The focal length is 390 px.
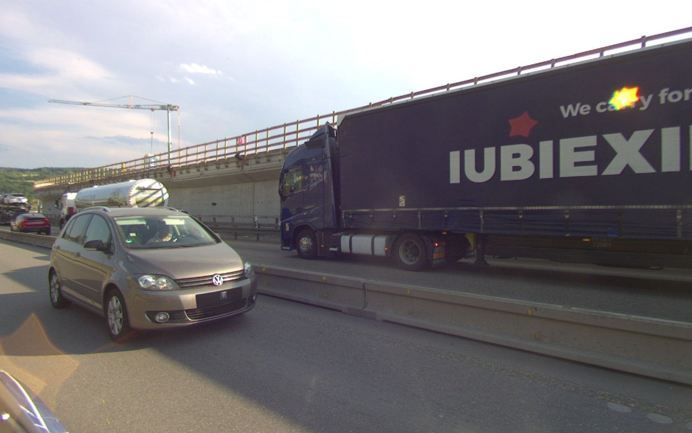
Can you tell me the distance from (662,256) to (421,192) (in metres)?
4.42

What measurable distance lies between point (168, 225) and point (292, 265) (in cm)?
461

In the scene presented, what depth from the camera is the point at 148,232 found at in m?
6.94

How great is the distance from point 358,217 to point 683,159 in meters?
6.44

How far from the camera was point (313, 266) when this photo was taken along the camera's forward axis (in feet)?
34.4

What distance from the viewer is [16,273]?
9754 millimetres

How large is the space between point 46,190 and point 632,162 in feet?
239

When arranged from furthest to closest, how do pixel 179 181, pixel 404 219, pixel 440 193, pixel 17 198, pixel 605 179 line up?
pixel 17 198, pixel 179 181, pixel 404 219, pixel 440 193, pixel 605 179

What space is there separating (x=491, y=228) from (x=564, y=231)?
1315 millimetres

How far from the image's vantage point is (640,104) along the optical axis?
6466 millimetres

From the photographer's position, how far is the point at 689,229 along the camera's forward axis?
6.14 meters

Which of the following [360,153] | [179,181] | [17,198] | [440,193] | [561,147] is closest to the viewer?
[561,147]

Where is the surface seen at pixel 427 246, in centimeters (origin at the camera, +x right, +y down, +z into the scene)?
(196, 70, 939)

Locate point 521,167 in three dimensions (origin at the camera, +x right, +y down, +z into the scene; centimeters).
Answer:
(346, -95, 768)

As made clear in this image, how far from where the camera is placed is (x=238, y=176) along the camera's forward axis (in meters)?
25.4

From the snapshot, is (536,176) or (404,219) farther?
(404,219)

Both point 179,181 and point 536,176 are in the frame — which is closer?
point 536,176

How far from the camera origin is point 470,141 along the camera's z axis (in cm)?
828

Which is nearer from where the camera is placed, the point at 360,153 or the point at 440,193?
the point at 440,193

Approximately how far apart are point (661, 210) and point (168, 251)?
25.4ft

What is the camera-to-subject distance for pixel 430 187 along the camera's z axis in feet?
29.2

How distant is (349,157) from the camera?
11137 mm

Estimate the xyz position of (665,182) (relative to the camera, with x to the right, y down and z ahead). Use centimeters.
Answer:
(509, -53, 628)
